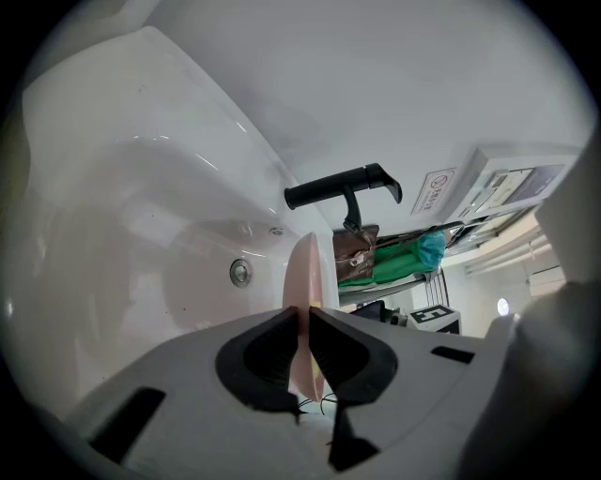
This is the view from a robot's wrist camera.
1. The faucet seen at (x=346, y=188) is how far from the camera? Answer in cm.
22.4 cm
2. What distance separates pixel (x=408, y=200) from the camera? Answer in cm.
44.2 cm
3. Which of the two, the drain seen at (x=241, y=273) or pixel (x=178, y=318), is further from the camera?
the drain seen at (x=241, y=273)
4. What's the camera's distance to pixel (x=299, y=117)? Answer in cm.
20.6 cm
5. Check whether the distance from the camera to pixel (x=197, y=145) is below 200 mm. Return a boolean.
true
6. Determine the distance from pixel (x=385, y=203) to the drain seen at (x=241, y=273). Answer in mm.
509 mm
